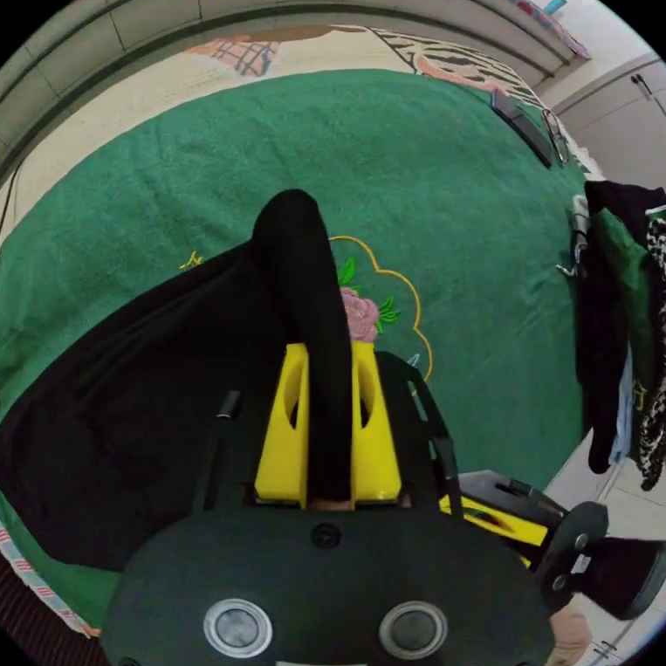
<question>Depth estimate for point column 294, row 137, please.
A: 20.3 cm
B: 10.5 cm
C: 39.1 cm
D: 75.3 cm</question>
<answer>A: 20.3 cm</answer>
<question>Along the viewing direction, how far away is point column 236, row 249?
A: 9.0 cm
B: 19.1 cm</question>
<answer>B: 19.1 cm</answer>
<question>What's the distance to point column 201, row 212 from the camera position?
A: 18.7 cm
B: 12.7 cm
C: 8.6 cm</question>
<answer>A: 18.7 cm</answer>
<question>I want to know how far point column 214, row 189 is from the camera.
A: 28.3 cm
B: 18.8 cm</question>
<answer>B: 18.8 cm</answer>
<question>Which is closer: point column 298, row 180, point column 525, row 285?
A: point column 298, row 180
B: point column 525, row 285</question>
<answer>A: point column 298, row 180</answer>
<question>depth of point column 198, row 190
A: 18.4 cm
B: 28.6 cm</question>
<answer>A: 18.4 cm</answer>
<question>So how far is point column 198, row 190 from point column 201, row 212?
A: 1.2 cm
B: 9.0 cm
C: 4.6 cm
D: 2.3 cm</question>
<answer>D: 2.3 cm</answer>
